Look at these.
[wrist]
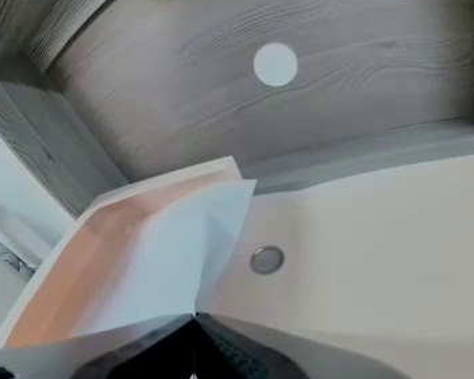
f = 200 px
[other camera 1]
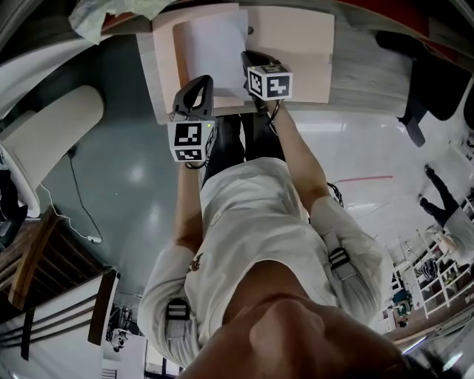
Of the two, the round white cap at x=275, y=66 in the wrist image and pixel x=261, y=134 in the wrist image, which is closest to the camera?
Closer: the round white cap at x=275, y=66 in the wrist image
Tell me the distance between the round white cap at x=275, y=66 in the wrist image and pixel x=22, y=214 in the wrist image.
Straight line: 1011 mm.
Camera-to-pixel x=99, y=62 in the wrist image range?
It's about 226 mm away.
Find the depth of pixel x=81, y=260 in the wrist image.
Roughly 193 mm.
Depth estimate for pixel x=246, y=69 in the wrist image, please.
230 mm.
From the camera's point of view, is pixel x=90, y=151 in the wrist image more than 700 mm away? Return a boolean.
false
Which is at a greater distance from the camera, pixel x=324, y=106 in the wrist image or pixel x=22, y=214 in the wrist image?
Probably pixel x=22, y=214 in the wrist image.
